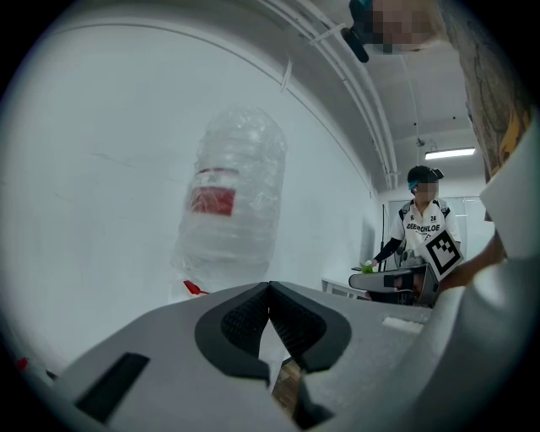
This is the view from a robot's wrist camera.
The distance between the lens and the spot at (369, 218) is 208.3 centimetres.
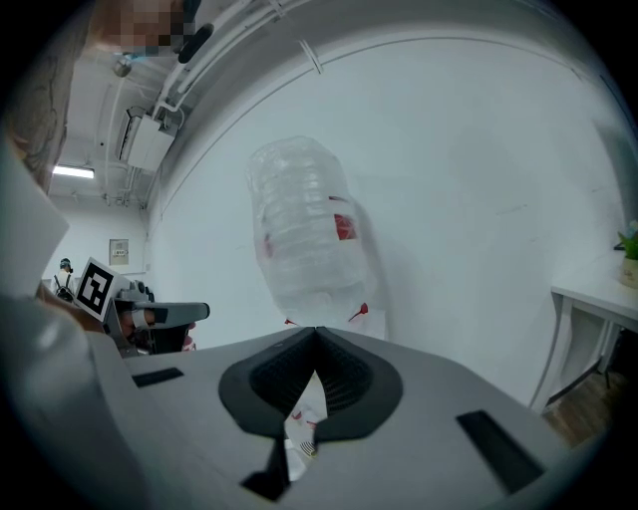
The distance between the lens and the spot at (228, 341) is 81.8 centimetres.
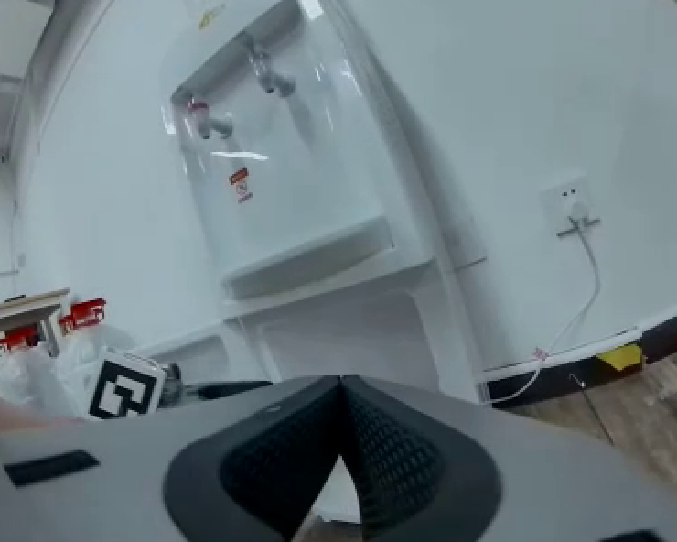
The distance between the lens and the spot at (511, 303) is 46.9 centimetres.
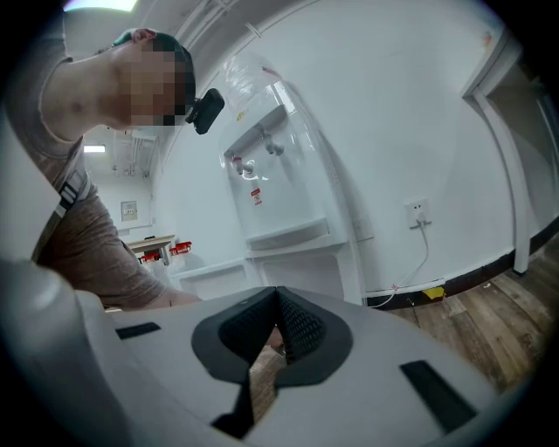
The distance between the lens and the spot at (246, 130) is 32.4 centimetres.
